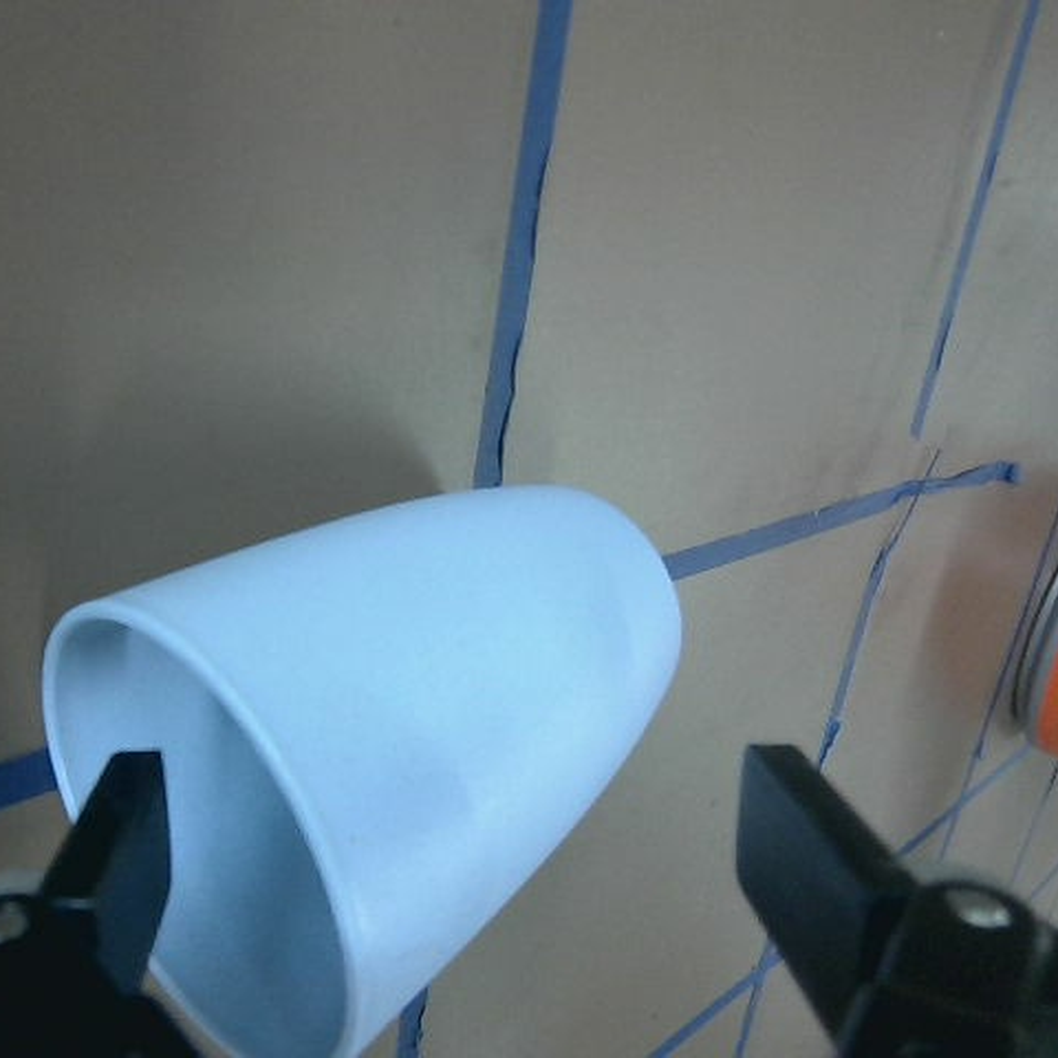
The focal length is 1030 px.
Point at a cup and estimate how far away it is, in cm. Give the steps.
Pixel: (389, 699)
Opposite edges: (314, 531), (454, 953)
Size in the image = sqrt((454 - 314)**2 + (953 - 531)**2) = 445 px
Actual size ~ 6.9 cm
Distance = focal length * actual size / size in the image = 1030 * 6.9 / 445 = 16.0 cm
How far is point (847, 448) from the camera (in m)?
0.365
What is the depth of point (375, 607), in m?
0.156
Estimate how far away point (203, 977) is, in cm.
17.0
